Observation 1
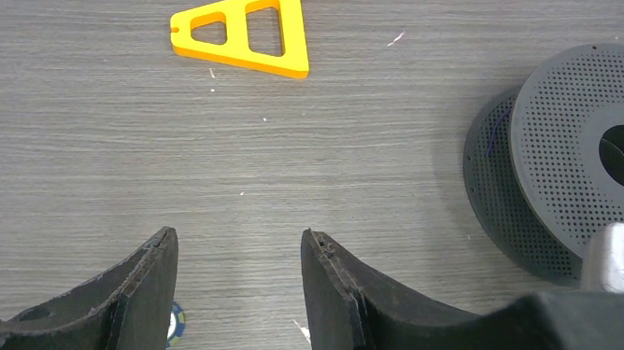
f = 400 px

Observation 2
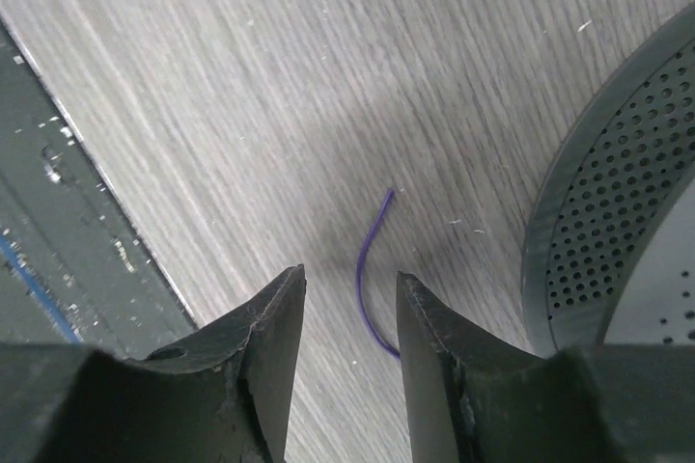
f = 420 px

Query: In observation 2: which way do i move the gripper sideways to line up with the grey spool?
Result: right
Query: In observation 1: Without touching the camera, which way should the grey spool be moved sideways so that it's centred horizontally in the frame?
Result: left
